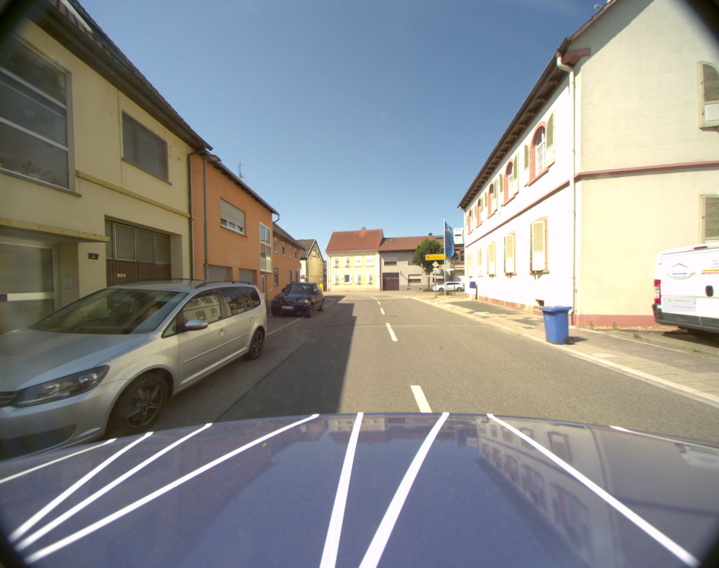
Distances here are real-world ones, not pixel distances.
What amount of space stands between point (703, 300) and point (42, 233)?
13579 mm

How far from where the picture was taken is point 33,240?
4341 millimetres

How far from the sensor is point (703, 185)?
6.88m

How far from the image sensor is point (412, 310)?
15.4m

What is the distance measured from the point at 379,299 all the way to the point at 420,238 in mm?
25632

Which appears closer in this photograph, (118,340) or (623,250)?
(118,340)

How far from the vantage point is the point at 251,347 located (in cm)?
519

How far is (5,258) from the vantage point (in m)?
5.60

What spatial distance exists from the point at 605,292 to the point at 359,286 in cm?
3858

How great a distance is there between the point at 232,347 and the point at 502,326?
878 centimetres

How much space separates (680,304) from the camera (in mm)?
5771

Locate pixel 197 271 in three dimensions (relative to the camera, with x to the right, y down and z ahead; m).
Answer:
(-6.28, -0.57, 9.72)

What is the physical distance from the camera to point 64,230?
17.6 ft

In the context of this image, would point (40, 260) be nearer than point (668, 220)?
Yes

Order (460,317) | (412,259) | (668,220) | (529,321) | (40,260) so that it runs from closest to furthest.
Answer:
(40,260) → (668,220) → (529,321) → (460,317) → (412,259)

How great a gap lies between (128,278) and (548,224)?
45.2 ft

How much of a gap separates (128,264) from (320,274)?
4631 centimetres

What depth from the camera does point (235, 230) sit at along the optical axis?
42.6 ft

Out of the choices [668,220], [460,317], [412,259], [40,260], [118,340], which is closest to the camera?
[118,340]

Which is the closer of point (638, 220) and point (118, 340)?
point (118, 340)

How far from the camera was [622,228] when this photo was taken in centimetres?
723

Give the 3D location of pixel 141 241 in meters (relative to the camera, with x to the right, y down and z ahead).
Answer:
(-7.78, -1.61, 8.97)

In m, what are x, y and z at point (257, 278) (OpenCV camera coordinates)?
(-6.29, -0.52, 15.37)
